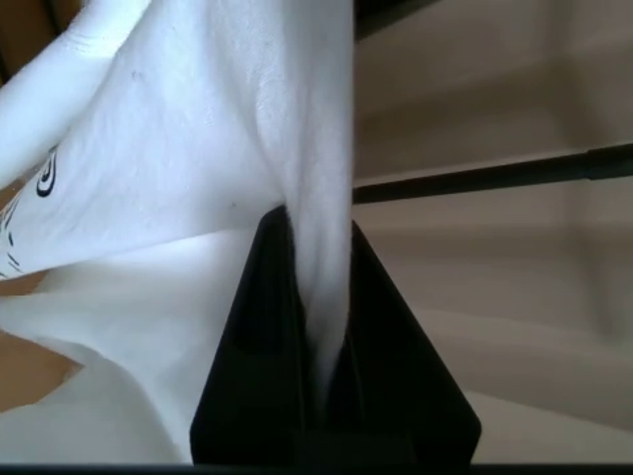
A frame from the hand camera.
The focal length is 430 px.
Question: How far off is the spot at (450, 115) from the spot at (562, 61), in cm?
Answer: 13.9 cm

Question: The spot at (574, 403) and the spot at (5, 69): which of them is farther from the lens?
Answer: The spot at (5, 69)

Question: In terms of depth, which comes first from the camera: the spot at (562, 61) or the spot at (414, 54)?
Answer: The spot at (562, 61)

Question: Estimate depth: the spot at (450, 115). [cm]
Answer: 57.9 cm

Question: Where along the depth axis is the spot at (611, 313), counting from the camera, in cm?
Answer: 50.4 cm

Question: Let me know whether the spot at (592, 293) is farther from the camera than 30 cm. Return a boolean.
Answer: True

